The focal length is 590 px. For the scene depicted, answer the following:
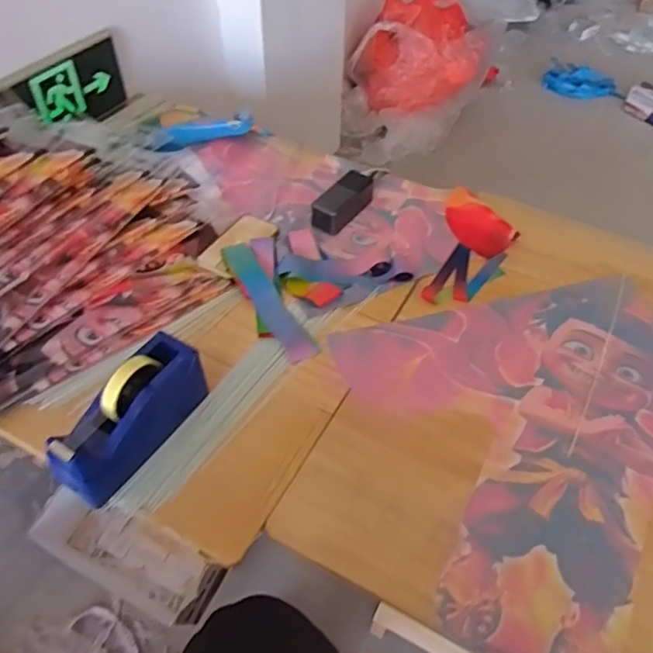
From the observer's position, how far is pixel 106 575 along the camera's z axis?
0.716 meters

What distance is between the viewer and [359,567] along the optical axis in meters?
0.663

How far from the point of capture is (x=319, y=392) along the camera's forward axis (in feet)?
2.641

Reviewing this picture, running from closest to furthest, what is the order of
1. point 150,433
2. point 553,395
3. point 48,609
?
point 150,433, point 553,395, point 48,609

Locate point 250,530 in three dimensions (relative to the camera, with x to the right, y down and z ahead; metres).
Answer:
(-0.088, 0.236, 0.680)

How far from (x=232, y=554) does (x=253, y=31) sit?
4.080ft

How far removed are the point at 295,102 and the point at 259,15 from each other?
286mm

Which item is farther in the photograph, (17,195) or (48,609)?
(48,609)

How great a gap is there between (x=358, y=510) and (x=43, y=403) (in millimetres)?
435

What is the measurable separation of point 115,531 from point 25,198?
0.501 metres

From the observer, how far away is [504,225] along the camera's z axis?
3.283 ft

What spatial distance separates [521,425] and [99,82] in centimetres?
101.7

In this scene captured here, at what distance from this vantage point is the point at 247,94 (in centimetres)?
150.8

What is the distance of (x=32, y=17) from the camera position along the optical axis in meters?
1.136

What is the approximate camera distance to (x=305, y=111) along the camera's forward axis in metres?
1.710

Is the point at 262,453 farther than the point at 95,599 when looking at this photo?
No

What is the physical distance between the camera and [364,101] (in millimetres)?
2033

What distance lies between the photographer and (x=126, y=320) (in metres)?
0.855

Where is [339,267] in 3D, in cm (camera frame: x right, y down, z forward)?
(2.1, -9.7, 95.9)

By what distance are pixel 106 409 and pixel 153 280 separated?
291mm

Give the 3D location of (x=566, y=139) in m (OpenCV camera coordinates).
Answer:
(0.974, -0.756, 2.381)

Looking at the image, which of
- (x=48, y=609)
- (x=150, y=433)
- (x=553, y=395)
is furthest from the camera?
(x=48, y=609)

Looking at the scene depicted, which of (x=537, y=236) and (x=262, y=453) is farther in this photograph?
(x=537, y=236)
